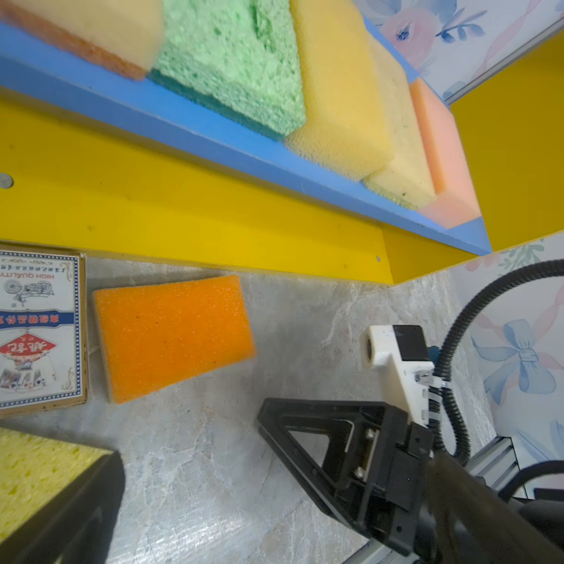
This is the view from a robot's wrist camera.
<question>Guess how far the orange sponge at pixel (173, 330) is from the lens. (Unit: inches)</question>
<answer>9.2 in</answer>
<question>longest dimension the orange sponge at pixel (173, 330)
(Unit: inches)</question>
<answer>4.5 in</answer>
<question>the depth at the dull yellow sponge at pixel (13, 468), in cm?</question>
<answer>16.1 cm</answer>
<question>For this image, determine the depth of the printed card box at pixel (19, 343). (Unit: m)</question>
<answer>0.173 m</answer>
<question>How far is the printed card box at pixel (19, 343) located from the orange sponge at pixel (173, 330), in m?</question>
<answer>0.088 m</answer>
